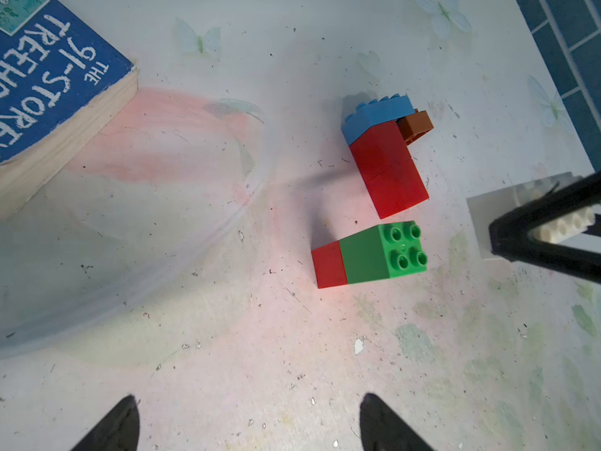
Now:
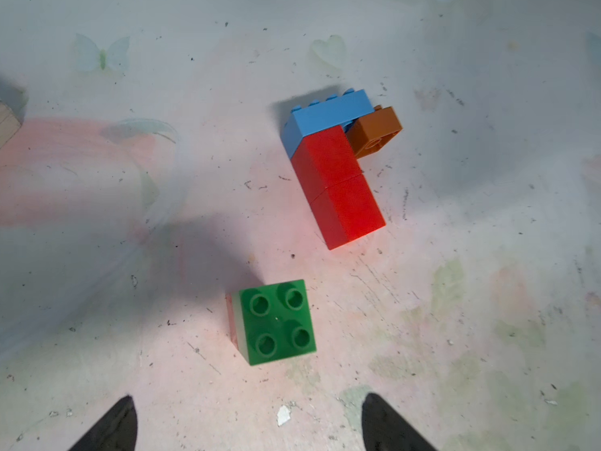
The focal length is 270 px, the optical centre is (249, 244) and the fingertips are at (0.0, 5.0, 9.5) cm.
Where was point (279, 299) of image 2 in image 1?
[406, 231]
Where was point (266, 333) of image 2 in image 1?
[401, 254]
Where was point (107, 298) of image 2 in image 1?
[221, 249]
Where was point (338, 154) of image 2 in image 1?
[395, 142]
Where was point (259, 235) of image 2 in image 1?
[331, 204]
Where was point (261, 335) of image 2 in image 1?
[399, 255]
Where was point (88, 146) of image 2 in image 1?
[194, 117]
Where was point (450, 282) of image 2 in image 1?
[459, 248]
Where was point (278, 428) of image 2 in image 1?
[355, 356]
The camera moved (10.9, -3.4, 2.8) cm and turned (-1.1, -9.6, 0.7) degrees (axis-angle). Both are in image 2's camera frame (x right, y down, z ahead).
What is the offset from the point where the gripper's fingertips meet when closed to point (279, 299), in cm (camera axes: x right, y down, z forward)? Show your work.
Same point in image 1: (406, 231)
Lens distortion: small
With the camera's turn undone = (406, 231) rotated by (1.1, 9.6, -0.7) degrees = (474, 221)
Shift in x = 474 − 279 = 195 px
Pixels from centre = 474 − 249 = 225 px
Depth = (focal length × move right − pixels from centre × move ahead) ÷ shift = (270 × 10.9 − 225 × 2.8) ÷ 195 = (2943 − 630) ÷ 195 = 2313 ÷ 195 = 11.9 cm
Right of the camera ≈ 1.3 cm
Down from the camera ≈ 2.2 cm
From the fingertips = (right, down, depth) − fingertips = (1.3, 2.2, 11.9) − (0.0, 5.0, 9.5) = (1.3, -2.8, 2.4) cm
Between the fingers? no
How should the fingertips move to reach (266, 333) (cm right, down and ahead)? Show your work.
Same point in image 1: (401, 254)
Lens distortion: small
With the camera's turn undone = (401, 254) rotated by (1.1, 9.6, -0.7) degrees = (467, 247)
Shift in x = 467 − 266 = 201 px
Pixels from centre = 467 − 249 = 218 px
Depth = (focal length × move right − pixels from centre × move ahead) ÷ shift = (270 × 10.9 − 218 × 2.8) ÷ 201 = (2943 − 610.4) ÷ 201 = 2332.6 ÷ 201 = 11.6 cm
Right of the camera ≈ 0.7 cm
Down from the camera ≈ 3.6 cm
From the fingertips = (right, down, depth) − fingertips = (0.7, 3.6, 11.6) − (0.0, 5.0, 9.5) = (0.7, -1.4, 2.1) cm
Between the fingers? no
